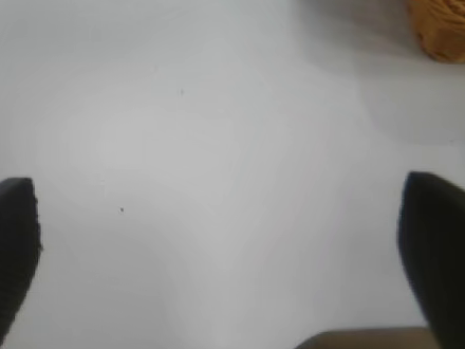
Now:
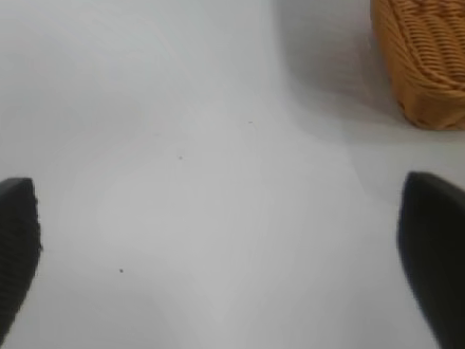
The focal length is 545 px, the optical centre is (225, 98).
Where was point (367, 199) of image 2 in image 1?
[377, 137]
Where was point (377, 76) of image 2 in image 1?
[395, 2]
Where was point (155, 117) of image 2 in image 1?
[154, 47]
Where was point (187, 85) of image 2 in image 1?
[188, 10]
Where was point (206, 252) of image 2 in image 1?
[208, 191]
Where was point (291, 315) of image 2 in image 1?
[294, 257]
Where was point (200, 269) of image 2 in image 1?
[202, 209]
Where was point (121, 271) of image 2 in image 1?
[120, 210]
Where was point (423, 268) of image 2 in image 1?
on the gripper
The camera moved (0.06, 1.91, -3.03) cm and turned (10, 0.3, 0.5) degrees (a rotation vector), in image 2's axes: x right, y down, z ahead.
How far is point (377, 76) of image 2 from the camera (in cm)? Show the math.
Match in image 1: (395, 2)
Lens distortion: small
With the camera's turn undone = (395, 2) rotated by (-10, -0.3, -0.5) degrees = (389, 97)
Disparity in y = 97 - 76 = 21 px
Pixels from centre = 97 - 98 = -1 px
Depth = (focal length · move down - pixels from centre · move ahead) / disparity = (545 · 1.91 - (-1) · (-3.03)) / 21 = (1040.95 - 3.03) / 21 = 1037.92 / 21 = 49.4 cm
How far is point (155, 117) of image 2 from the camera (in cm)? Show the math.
Match in image 1: (154, 47)
Lens distortion: small
With the camera's turn undone = (154, 47) rotated by (-10, -0.3, -0.5) degrees = (151, 143)
Disparity in y = 143 - 117 = 26 px
Pixels from centre = 143 - 98 = 45 px
Depth = (focal length · move down - pixels from centre · move ahead) / disparity = (545 · 1.91 - 45 · (-3.03)) / 26 = (1040.95 - (-136.35)) / 26 = 1177.3 / 26 = 45.3 cm
